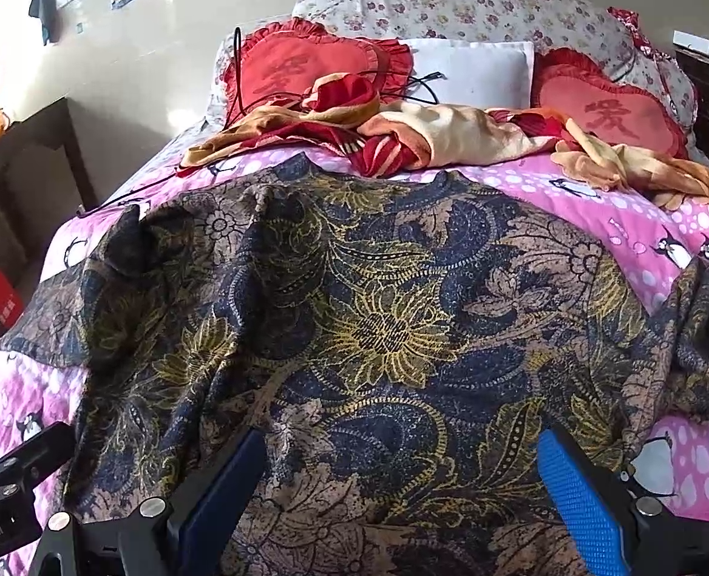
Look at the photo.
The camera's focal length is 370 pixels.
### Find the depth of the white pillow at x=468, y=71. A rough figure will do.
65 cm

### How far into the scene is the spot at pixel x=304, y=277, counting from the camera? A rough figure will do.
28 cm

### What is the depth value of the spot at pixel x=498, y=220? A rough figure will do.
25 cm

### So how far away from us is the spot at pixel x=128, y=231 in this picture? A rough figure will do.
28 cm

